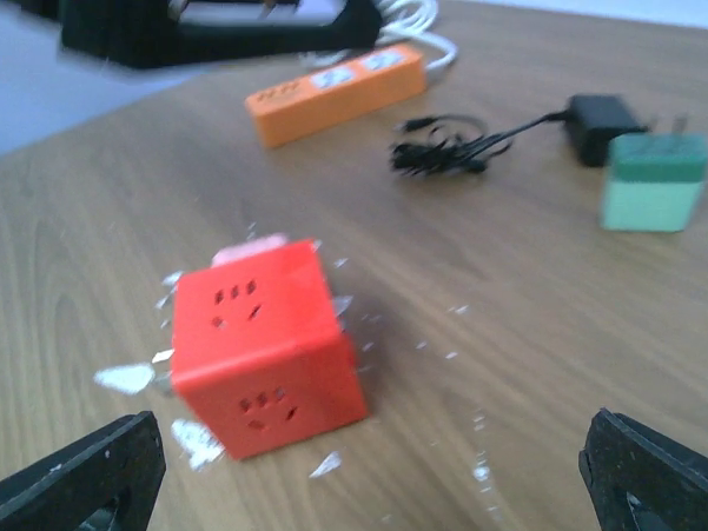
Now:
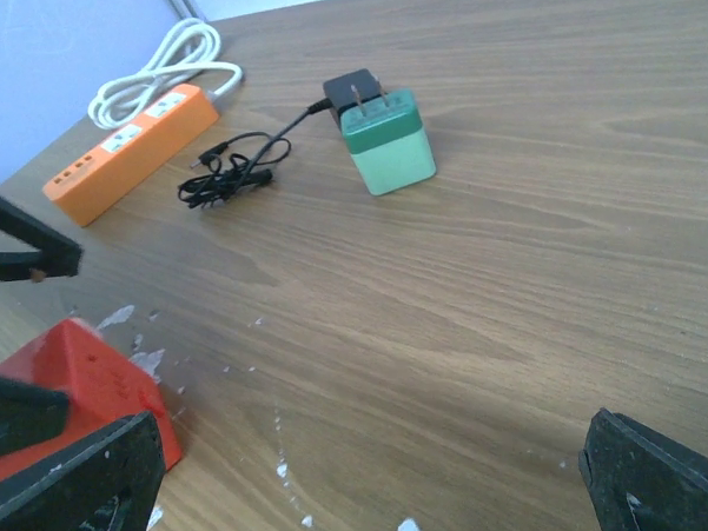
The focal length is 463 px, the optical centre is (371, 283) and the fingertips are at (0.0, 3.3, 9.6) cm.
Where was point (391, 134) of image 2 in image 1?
[668, 176]
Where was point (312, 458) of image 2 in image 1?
[519, 475]
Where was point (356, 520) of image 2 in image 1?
out of view
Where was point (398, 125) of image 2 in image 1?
[680, 169]
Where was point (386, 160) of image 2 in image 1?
[645, 200]
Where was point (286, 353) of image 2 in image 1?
[493, 355]
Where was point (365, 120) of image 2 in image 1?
[647, 153]
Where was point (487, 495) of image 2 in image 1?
out of view
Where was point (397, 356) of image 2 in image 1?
[625, 404]
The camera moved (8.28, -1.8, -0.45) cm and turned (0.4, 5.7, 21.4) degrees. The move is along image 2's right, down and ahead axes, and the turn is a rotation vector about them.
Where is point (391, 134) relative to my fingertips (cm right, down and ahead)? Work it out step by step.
In image 1: (668, 176)
Lens distortion: small
Without the rotation = (668, 176) rotated by (-0.4, -5.7, -21.4) degrees = (553, 97)
Parallax in x = 553 − 391 = 162 px
Pixels from centre = 553 − 371 = 182 px
Depth = (focal length × move right − pixels from centre × move ahead) / parallax = (463 × 8.28 − 182 × (-0.45)) / 162 = (3833.64 − (-81.9)) / 162 = 3915.54 / 162 = 24.2 cm
Right of the camera = (x − centre x) × depth / focal length = (391 − 371) × 24.2 / 463 = 1.0 cm
Down from the camera = (y − centre y) × depth / focal length = (134 − 283) × 24.2 / 463 = -7.8 cm
Offset = (right, down, depth) − fingertips = (1.0, -7.8, 24.2) − (0.0, 3.3, 9.6) = (1.0, -11.1, 14.6) cm
Is that point where the fingertips would close? no
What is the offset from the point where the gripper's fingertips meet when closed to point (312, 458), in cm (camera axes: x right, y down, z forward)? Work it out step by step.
In image 1: (519, 475)
Lens distortion: small
Without the rotation = (519, 475) rotated by (-0.4, -5.7, -21.4) degrees = (529, 415)
Parallax in x = 529 − 312 = 217 px
Pixels from centre = 529 − 371 = 158 px
Depth = (focal length × move right − pixels from centre × move ahead) / parallax = (463 × 8.28 − 158 × (-0.45)) / 217 = (3833.64 − (-71.1)) / 217 = 3904.74 / 217 = 18.0 cm
Right of the camera = (x − centre x) × depth / focal length = (312 − 371) × 18.0 / 463 = -2.3 cm
Down from the camera = (y − centre y) × depth / focal length = (458 − 283) × 18.0 / 463 = 6.8 cm
Offset = (right, down, depth) − fingertips = (-2.3, 6.8, 18.0) − (0.0, 3.3, 9.6) = (-2.3, 3.5, 8.4) cm
Is that point where the fingertips would close? no
